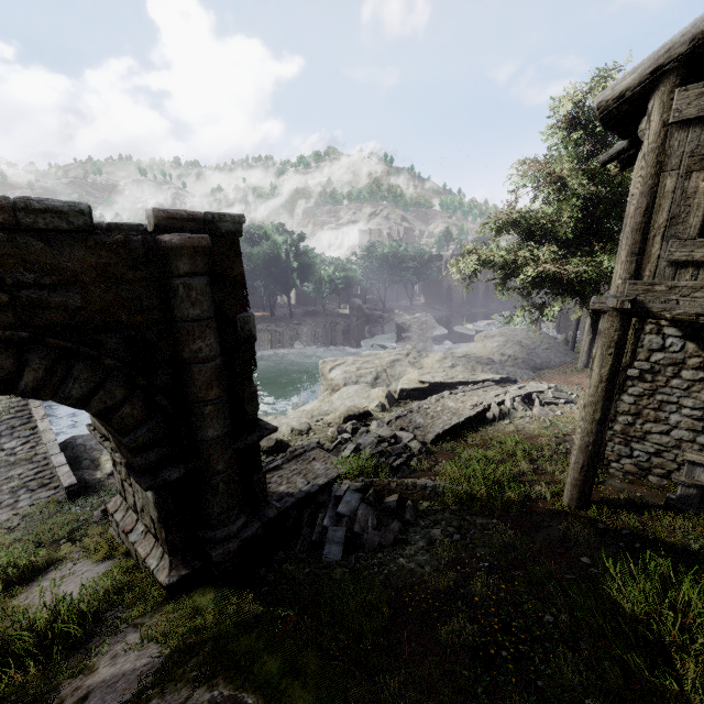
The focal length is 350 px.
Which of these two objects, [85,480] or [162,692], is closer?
[162,692]

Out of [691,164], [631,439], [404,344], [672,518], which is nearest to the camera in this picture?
[691,164]

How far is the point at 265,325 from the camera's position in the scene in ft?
143

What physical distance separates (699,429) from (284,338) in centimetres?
3634

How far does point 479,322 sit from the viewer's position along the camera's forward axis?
177 ft

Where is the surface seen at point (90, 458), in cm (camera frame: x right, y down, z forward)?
(-944, 384, 1272)

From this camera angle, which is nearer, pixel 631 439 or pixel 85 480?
pixel 631 439

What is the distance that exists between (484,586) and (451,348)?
1416 inches

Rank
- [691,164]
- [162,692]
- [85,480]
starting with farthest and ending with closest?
[85,480]
[691,164]
[162,692]

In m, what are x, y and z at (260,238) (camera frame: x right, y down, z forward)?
(-12.10, -15.00, 46.38)

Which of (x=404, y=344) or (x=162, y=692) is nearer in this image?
(x=162, y=692)

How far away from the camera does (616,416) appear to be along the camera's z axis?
8062mm

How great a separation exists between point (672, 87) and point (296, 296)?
2547 inches

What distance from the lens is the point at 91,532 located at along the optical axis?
768cm

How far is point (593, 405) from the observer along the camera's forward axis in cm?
637

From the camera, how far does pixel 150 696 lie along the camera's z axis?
152 inches

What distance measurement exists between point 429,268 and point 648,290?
6978 cm

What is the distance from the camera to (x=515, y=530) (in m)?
6.41

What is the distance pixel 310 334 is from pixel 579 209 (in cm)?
3218

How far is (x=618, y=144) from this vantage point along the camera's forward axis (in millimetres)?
6906

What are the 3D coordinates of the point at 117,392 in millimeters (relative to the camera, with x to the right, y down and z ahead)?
(-3167, 541, 4746)

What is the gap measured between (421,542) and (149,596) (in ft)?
14.7

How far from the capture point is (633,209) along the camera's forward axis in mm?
5602
